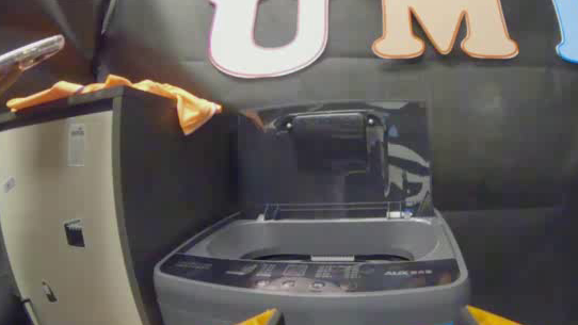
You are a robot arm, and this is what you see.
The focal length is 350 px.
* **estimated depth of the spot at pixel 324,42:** 66 centimeters.
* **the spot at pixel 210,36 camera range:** 72 centimeters.
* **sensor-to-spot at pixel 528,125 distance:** 58 centimeters.
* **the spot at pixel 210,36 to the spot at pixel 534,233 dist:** 85 centimeters.
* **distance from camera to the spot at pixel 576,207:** 56 centimeters.
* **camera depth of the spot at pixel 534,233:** 58 centimeters.
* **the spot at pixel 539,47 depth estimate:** 56 centimeters.
